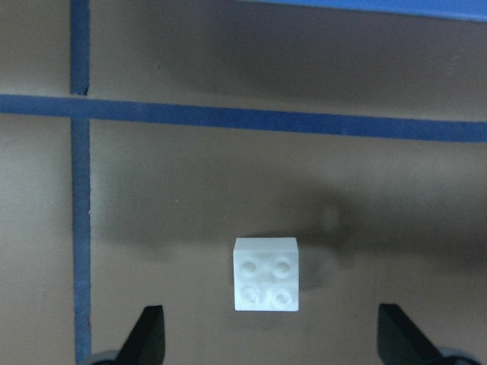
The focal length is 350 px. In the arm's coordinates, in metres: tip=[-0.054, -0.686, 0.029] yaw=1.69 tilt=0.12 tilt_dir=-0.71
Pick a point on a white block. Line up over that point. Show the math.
White block: pixel (266, 262)
Going straight down, the gripper lands at: (272, 298)
Gap right in the image ≈ -0.003 m
Gap up in the image ≈ 0.016 m
Image right, in the arm's axes = (cos(yaw), sin(yaw)) = (cos(1.69), sin(1.69)) = (-0.119, 0.993)
Image up, in the arm's axes = (-sin(yaw), cos(yaw)) = (-0.993, -0.119)
Move = gap right × image right + gap up × image up = -0.003 × (-0.119, 0.993) + 0.016 × (-0.993, -0.119) = (-0.016, -0.005) m
Target = tip + move = (-0.054, -0.686) + (-0.016, -0.005) = (-0.070, -0.691) m
Distance to move = √((-0.016)² + (-0.005)²) = 0.017 m
Lined up already (within 0.02 m)? 0.017 < 0.02, so yes
